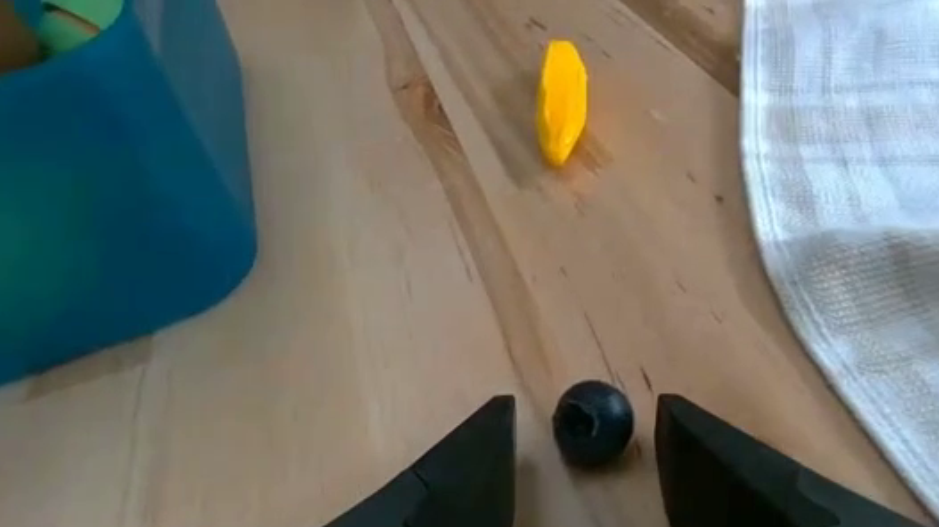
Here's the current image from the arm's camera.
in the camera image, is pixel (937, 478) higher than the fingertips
No
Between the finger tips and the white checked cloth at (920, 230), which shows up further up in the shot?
The white checked cloth at (920, 230)
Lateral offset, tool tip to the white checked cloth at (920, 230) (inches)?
2.8in to the right
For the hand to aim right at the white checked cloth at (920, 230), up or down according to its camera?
Up
